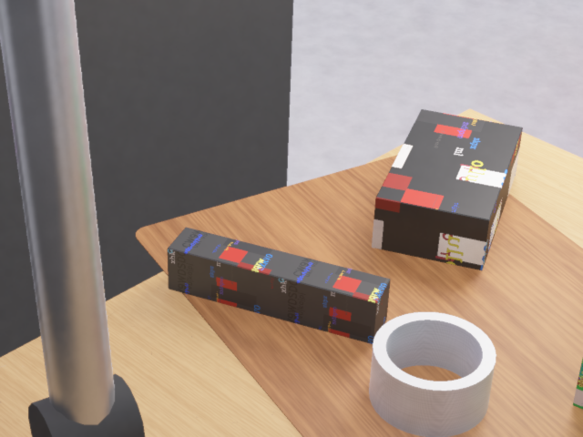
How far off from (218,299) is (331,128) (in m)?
2.007

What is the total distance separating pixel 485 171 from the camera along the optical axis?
3.875 ft

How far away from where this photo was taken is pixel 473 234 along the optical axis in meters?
1.124

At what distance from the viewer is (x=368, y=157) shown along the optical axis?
295.3 centimetres

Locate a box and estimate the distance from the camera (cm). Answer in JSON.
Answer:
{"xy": [279, 284], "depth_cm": 105.2}

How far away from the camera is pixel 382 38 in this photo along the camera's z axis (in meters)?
3.513

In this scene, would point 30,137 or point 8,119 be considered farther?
point 8,119

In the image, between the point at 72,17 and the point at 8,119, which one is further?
the point at 8,119

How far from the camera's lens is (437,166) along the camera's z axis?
1187 mm

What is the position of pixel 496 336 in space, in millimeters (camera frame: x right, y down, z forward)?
(176, 101, 1062)

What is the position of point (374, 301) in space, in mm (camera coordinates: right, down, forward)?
(69, 69, 1023)

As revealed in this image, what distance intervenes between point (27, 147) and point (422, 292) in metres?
0.513

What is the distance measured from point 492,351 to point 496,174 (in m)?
0.258

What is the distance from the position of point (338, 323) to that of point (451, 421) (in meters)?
0.147

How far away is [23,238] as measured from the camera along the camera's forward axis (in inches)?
54.77

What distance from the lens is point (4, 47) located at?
66.3 cm

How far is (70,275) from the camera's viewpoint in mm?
722

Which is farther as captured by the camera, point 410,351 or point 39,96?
point 410,351
